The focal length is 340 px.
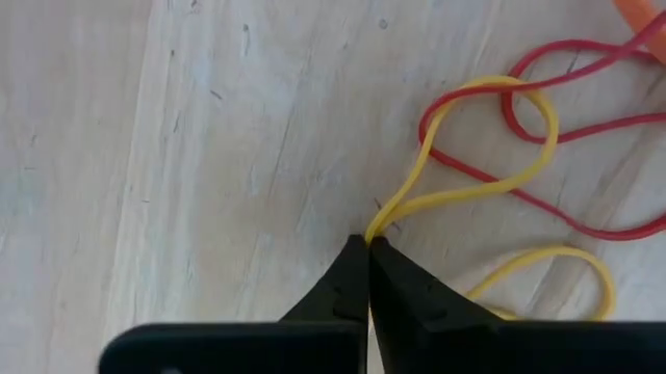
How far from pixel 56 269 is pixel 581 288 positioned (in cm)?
16.3

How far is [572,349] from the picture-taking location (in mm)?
36

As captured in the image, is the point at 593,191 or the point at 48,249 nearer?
the point at 593,191

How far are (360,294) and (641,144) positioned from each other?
0.077 meters

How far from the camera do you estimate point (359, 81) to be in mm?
82

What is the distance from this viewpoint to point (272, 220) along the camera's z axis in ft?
0.319

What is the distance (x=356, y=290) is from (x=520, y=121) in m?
0.057

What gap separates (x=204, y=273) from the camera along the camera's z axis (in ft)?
0.346

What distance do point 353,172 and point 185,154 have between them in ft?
0.152

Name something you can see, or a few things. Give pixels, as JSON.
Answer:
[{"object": "red band", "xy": [583, 135]}, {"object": "yellow band", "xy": [504, 186]}]

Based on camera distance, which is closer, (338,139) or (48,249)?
(338,139)

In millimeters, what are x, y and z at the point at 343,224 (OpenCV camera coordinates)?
(2, 10, 96)

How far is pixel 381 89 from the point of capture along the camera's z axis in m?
0.082

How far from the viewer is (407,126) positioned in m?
0.085

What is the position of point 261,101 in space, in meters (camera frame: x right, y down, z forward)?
(-0.019, -0.023, 0.086)

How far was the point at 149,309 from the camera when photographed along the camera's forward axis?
0.369ft

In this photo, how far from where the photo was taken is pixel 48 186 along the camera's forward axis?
0.327 ft
